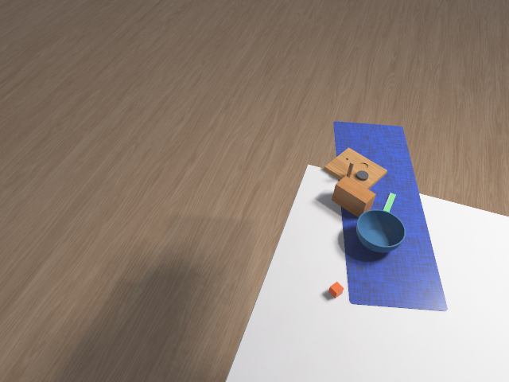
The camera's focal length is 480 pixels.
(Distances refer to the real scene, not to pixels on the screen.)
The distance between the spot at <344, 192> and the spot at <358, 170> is 0.14 m.
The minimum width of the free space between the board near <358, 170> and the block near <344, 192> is 0.03 m.
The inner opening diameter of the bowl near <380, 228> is 0.10 m.
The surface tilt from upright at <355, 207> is 0 degrees.
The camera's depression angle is 46 degrees.
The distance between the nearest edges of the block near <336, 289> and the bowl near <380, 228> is 0.11 m.
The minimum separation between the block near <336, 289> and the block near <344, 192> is 0.21 m.
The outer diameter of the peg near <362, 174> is 0.03 m.
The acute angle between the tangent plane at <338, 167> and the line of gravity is 90 degrees.
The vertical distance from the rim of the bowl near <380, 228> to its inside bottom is 0.04 m.
